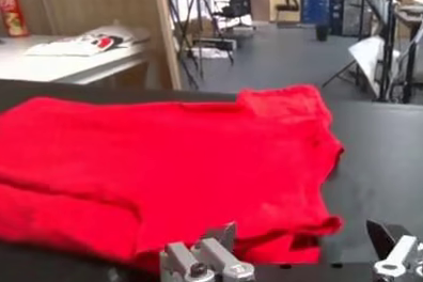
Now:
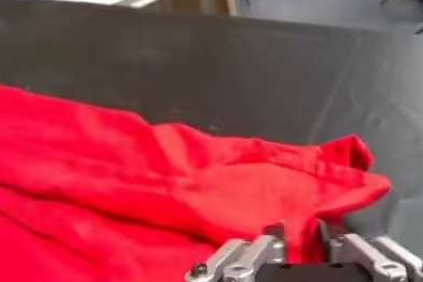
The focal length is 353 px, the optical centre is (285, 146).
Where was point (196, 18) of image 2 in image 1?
[137, 92]
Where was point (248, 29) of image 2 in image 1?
[190, 100]
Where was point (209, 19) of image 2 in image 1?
[152, 93]
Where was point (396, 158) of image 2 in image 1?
[341, 211]
